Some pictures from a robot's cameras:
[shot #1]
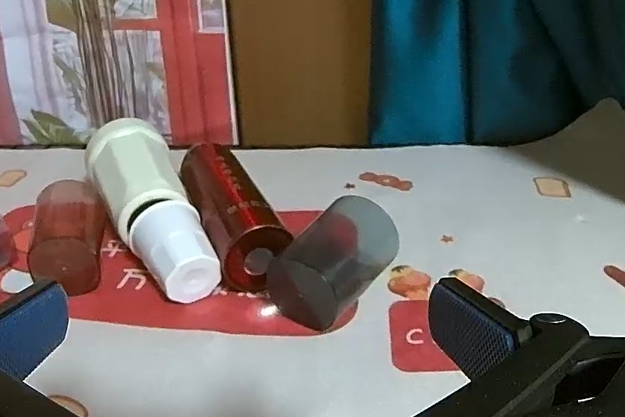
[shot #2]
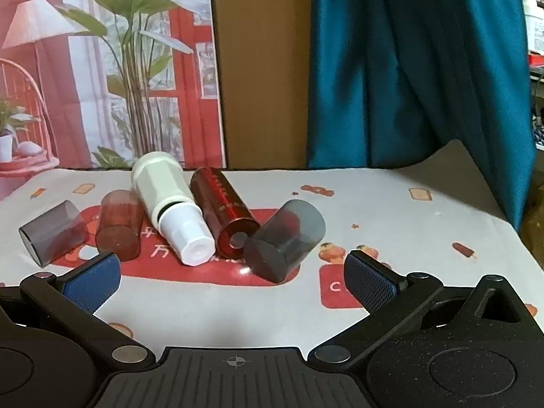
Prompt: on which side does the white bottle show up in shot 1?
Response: Left

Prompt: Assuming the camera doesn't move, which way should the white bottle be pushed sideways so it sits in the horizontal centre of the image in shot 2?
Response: Right

